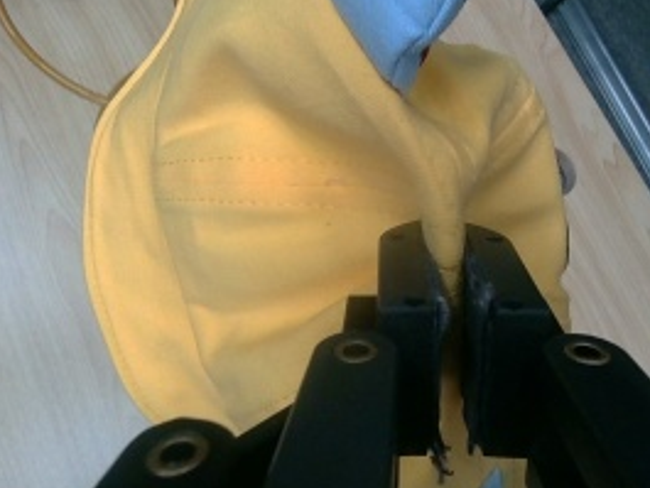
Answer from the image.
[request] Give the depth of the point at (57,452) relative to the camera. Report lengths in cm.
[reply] 36.6 cm
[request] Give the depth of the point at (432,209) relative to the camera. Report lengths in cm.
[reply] 9.9 cm
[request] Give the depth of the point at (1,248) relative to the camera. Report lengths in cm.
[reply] 39.7 cm
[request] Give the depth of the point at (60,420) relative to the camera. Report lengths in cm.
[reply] 37.1 cm
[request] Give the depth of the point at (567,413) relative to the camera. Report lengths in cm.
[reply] 6.2 cm
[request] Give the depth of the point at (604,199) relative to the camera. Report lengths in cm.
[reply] 46.4 cm
